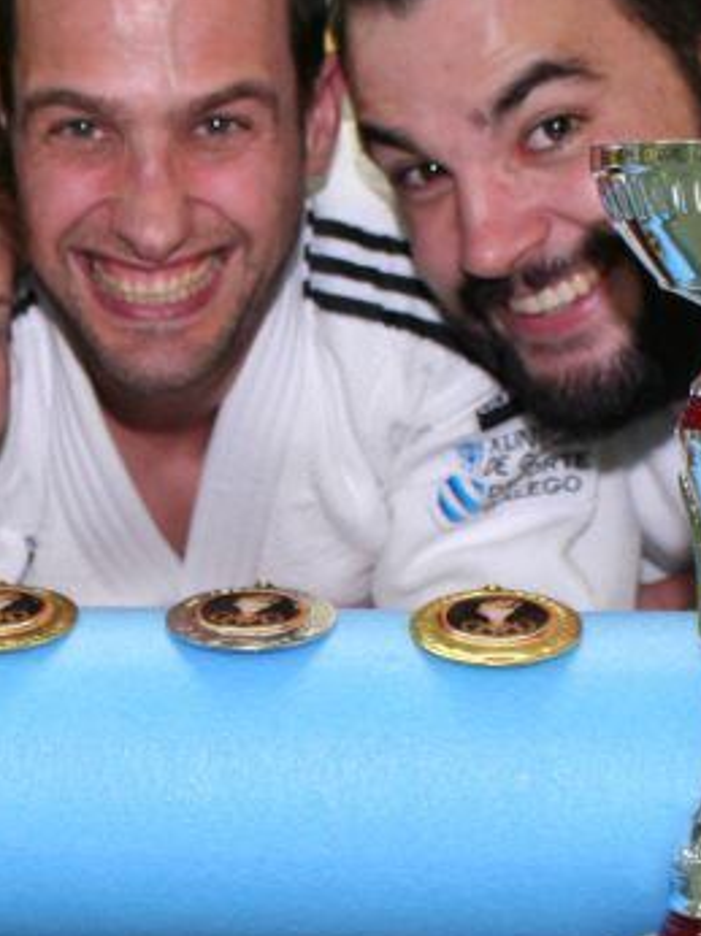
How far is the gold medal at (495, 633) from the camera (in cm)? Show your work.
Edges: (409, 627), (582, 627)
Real span: about 9.7 cm
Apparent span = 582 - 409 = 173 px
Focal length: about 2530 px
Distance = focal length * real span / apparent span = 2530 * 9.7 / 173 = 141.9 cm
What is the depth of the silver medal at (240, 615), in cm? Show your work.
Edges: (166, 625), (335, 615)
Real span: about 9.6 cm
Apparent span = sqrt((335 - 166)^2 + (625 - 615)^2) = 169 px
Distance = focal length * real span / apparent span = 2530 * 9.6 / 169 = 143.7 cm
